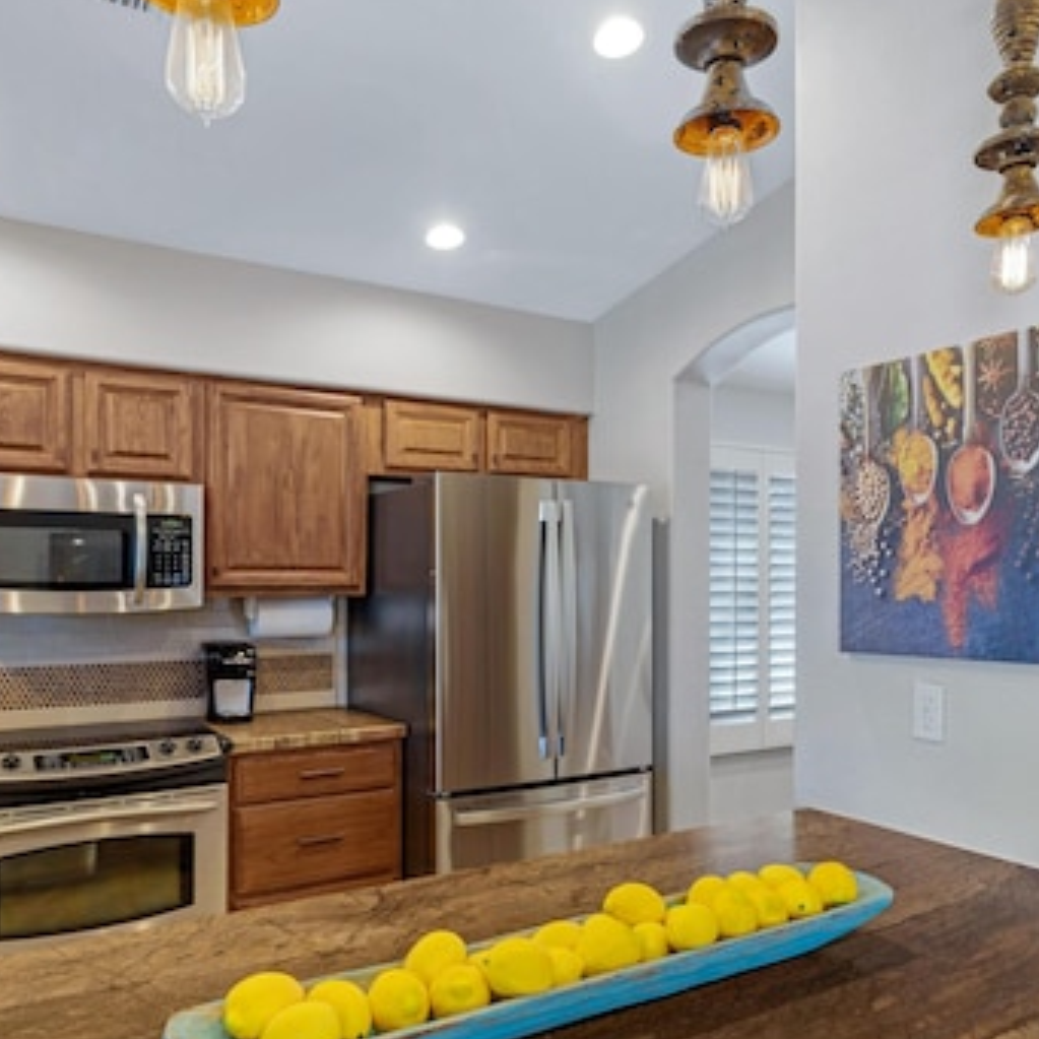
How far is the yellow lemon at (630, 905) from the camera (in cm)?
113.6
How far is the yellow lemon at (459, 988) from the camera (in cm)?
91.9
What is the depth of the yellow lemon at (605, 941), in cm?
101.7
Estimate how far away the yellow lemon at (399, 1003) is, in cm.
89.4
